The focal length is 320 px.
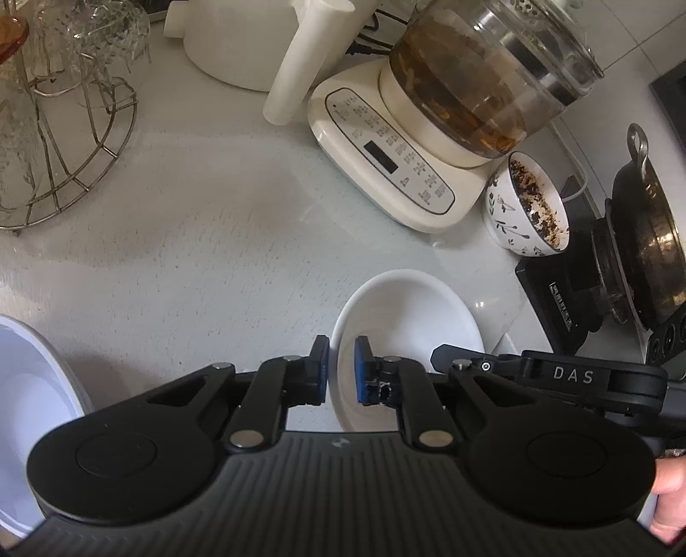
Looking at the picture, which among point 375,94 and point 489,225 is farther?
point 489,225

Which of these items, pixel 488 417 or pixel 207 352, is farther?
pixel 207 352

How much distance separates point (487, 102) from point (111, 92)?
30.7 centimetres

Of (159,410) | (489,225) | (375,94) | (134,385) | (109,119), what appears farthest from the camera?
(489,225)

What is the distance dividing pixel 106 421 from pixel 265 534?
0.047 metres

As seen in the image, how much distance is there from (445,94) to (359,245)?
0.145 m

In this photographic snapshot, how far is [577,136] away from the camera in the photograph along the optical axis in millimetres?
585

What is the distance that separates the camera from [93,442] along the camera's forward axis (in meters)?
0.045

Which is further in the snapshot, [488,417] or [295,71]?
[295,71]

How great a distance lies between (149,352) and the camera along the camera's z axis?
0.530 feet

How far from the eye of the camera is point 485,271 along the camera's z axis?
12.38 inches

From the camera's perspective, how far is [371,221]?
0.263 m

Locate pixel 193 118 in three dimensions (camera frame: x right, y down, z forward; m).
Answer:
(-0.121, -0.121, 0.219)

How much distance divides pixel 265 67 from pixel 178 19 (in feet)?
0.353

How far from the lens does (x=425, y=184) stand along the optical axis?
257 mm

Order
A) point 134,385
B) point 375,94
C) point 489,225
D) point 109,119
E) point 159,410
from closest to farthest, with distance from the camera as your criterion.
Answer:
point 159,410
point 134,385
point 109,119
point 375,94
point 489,225

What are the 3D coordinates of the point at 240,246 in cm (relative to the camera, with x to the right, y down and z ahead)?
(-6.9, -1.5, 20.8)

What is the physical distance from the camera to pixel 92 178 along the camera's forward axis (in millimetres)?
168

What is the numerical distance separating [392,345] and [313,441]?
147mm

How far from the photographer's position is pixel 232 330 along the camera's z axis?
0.622ft

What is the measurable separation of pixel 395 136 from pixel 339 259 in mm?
120

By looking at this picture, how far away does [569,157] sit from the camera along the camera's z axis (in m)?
0.598

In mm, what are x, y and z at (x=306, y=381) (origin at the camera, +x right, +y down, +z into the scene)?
(-12, 37, 101)
